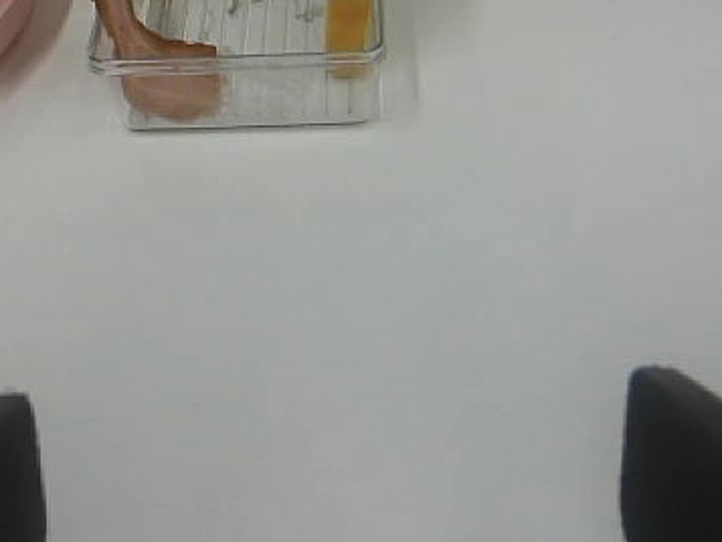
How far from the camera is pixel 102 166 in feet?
1.520

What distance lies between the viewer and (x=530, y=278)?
419 mm

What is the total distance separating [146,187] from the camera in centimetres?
45.5

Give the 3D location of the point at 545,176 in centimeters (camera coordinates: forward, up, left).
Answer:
(45.0, 4.2, -8.1)

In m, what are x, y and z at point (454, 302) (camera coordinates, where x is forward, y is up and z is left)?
(0.413, -0.012, -0.037)

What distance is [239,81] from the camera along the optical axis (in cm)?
45.0

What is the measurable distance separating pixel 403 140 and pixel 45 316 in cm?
17.7

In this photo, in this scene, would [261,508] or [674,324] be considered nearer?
[261,508]

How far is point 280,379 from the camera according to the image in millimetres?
396

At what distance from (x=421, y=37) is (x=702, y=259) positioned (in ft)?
0.582

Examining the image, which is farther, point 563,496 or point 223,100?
point 223,100

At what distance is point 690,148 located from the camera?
0.457 m

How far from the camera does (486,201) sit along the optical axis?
44.3cm

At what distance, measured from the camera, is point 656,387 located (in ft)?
0.372

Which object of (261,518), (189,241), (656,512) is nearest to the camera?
(656,512)

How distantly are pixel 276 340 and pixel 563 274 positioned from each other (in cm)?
12.0

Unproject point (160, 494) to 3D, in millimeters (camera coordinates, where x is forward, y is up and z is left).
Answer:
(370, -80, 72)

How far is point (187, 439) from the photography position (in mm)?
382

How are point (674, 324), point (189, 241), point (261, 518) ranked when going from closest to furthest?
point (261, 518)
point (674, 324)
point (189, 241)

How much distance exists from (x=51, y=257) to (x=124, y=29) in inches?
4.24

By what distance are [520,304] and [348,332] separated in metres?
0.070

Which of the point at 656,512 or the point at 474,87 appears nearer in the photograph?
the point at 656,512

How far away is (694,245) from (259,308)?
181 mm
